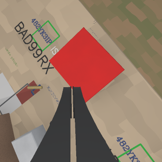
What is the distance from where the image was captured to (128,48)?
1.11 m

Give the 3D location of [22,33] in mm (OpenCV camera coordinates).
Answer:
(-134, -108, 289)

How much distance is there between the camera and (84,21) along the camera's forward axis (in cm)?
26.4

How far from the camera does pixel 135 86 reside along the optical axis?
0.25 meters

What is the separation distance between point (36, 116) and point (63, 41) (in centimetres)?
17.0

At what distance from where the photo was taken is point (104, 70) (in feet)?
0.56

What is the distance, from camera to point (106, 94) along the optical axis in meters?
0.25

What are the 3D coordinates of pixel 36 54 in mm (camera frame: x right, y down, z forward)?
(-98, -59, 282)

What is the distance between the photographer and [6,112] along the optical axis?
292 millimetres

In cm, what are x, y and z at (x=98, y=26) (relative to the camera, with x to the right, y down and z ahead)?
(3.2, -10.7, 25.9)

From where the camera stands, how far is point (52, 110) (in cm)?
27.3

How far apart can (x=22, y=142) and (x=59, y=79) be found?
0.442ft

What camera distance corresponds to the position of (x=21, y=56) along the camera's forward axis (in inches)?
11.35

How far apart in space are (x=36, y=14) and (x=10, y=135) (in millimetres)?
270

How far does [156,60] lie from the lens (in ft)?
3.53

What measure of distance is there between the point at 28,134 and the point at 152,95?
0.747ft
